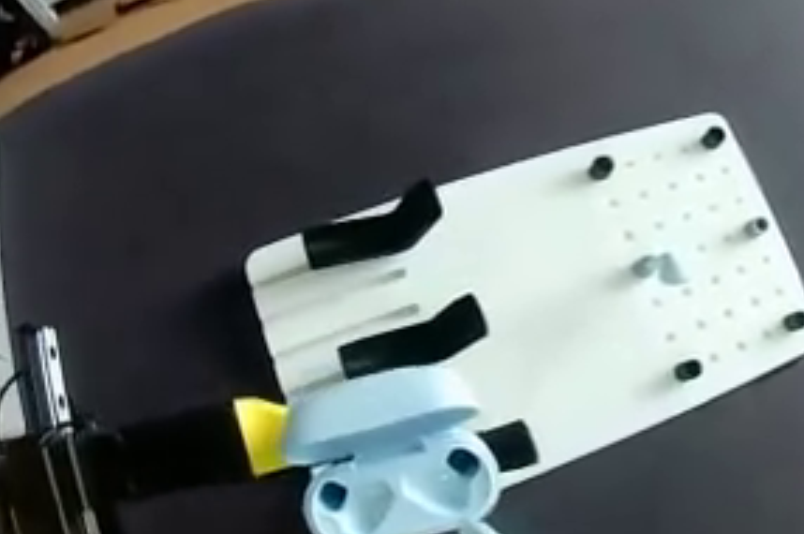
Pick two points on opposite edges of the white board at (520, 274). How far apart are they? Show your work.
Real size ≈ 15.7 cm
Edge pixels: (483, 175), (588, 451)
Apparent size = √((588 - 483)² + (451 - 175)²) = 295 px
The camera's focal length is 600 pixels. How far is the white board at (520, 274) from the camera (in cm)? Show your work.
Distance from the camera = focal length × real size / apparent size = 600 × 15.7 / 295 = 31.9 cm
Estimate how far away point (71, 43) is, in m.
1.060
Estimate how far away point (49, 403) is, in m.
0.140
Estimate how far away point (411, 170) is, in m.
0.317
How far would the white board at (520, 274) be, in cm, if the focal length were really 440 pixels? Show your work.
Distance from the camera = focal length × real size / apparent size = 440 × 15.7 / 295 = 23.4 cm
